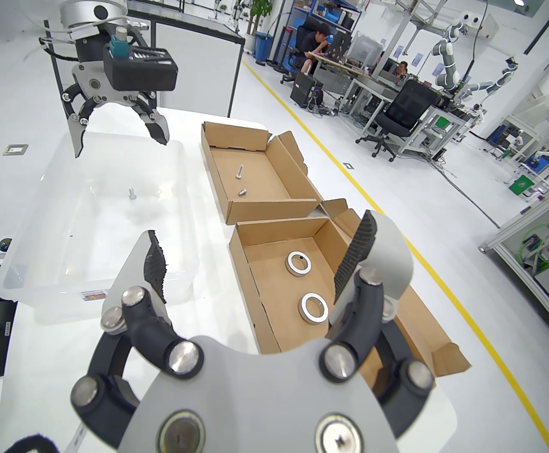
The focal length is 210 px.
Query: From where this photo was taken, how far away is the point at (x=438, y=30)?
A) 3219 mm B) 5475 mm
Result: A)
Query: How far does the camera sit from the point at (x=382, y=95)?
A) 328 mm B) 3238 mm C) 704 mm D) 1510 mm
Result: B)
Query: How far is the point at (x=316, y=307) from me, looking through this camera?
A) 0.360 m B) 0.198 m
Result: A)
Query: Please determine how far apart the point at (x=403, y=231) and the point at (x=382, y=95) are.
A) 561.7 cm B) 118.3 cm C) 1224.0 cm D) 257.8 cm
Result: D)
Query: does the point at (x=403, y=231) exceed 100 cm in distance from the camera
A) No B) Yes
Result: B)
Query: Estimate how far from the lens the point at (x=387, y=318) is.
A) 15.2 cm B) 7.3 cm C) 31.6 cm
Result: B)
